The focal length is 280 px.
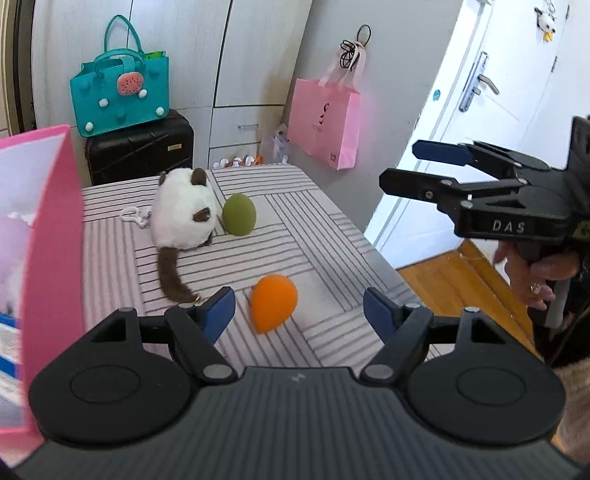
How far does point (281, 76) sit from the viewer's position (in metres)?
1.044

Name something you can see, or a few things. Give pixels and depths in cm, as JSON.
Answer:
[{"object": "orange soft ball", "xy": [274, 304], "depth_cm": 22.1}, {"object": "teal bag", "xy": [120, 96], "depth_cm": 58.5}, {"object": "green soft ball", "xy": [239, 215], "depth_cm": 29.0}, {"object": "desk", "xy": [332, 236], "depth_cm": 35.1}, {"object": "pink paper bag", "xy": [325, 122], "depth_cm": 87.6}, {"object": "white plush cat", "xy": [184, 216], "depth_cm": 23.7}]

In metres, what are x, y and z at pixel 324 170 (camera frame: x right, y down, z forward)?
(0.103, -0.220, 1.030)

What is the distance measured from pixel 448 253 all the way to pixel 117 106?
1.771 metres

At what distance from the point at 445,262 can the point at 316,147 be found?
105.7 centimetres

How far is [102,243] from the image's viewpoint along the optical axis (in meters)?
0.241

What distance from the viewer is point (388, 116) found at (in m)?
0.742

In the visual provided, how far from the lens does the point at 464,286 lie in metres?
1.316

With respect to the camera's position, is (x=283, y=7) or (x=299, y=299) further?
(x=283, y=7)

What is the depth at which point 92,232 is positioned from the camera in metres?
0.246

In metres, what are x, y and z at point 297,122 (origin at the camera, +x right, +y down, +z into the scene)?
(0.002, -0.395, 0.983)

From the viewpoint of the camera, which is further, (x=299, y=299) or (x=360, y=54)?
(x=360, y=54)

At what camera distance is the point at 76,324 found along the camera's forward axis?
156mm

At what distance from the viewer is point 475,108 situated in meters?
0.712

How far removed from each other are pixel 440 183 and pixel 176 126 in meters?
0.815

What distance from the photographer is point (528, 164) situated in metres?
0.162

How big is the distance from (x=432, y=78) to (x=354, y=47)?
0.295 m

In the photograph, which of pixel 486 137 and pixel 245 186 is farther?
pixel 486 137
